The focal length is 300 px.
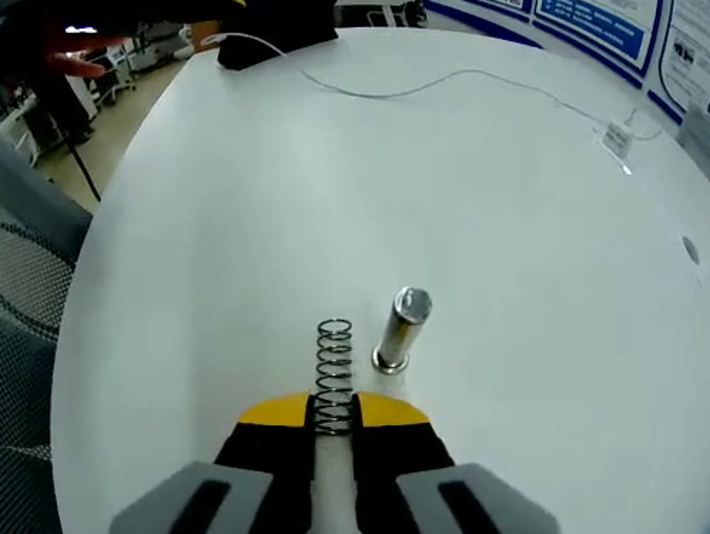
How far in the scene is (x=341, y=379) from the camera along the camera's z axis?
12.7cm

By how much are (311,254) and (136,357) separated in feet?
0.384

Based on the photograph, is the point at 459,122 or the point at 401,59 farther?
the point at 401,59

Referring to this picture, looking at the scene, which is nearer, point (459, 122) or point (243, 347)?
point (243, 347)

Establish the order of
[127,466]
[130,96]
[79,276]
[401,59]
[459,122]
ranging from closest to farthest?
[127,466] < [79,276] < [459,122] < [401,59] < [130,96]

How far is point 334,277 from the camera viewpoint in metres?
0.159

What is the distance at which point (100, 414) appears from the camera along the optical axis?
0.344 feet

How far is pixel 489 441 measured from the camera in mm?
110

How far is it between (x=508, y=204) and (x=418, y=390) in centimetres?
14.4

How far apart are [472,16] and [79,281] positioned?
12.577ft

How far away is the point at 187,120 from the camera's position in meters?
0.270

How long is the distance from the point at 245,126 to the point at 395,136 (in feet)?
0.462

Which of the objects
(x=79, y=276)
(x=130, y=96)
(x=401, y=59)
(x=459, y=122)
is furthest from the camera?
(x=130, y=96)

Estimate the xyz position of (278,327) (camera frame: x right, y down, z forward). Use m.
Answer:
(-0.037, 0.030, 0.142)

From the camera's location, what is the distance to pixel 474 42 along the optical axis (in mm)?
495

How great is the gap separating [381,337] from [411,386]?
27mm

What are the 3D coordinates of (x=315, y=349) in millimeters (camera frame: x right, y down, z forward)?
(-18, 38, 136)

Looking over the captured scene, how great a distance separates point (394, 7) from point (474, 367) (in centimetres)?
241.0

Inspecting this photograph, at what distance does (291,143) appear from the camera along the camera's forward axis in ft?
0.756

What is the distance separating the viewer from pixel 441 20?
2.839 meters

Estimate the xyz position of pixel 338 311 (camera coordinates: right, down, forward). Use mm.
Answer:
(-8, 22, 148)

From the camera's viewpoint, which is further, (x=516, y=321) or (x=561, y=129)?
(x=561, y=129)

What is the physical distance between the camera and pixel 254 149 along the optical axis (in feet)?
0.744
